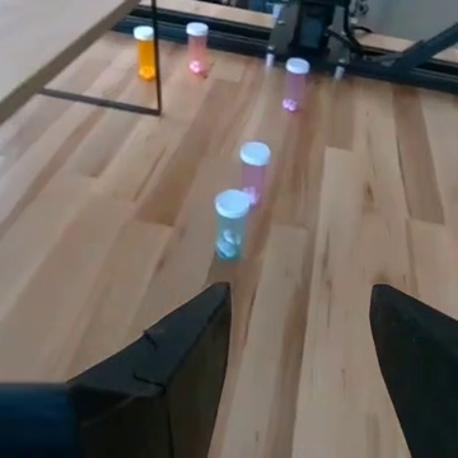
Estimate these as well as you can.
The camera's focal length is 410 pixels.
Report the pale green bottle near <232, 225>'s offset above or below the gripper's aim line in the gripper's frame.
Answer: 5.3 centimetres down
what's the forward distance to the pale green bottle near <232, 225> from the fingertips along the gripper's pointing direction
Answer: 21.6 centimetres
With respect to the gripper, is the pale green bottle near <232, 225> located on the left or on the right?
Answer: Left
